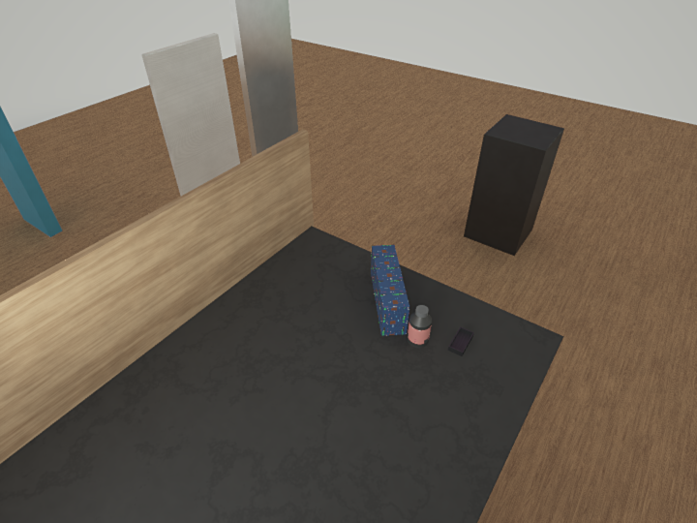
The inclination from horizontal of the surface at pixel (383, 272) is 0 degrees.
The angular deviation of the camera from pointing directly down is 50 degrees.
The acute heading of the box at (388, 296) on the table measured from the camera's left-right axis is 86 degrees.
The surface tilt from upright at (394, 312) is 2 degrees.
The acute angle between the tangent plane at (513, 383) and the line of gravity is 90 degrees.
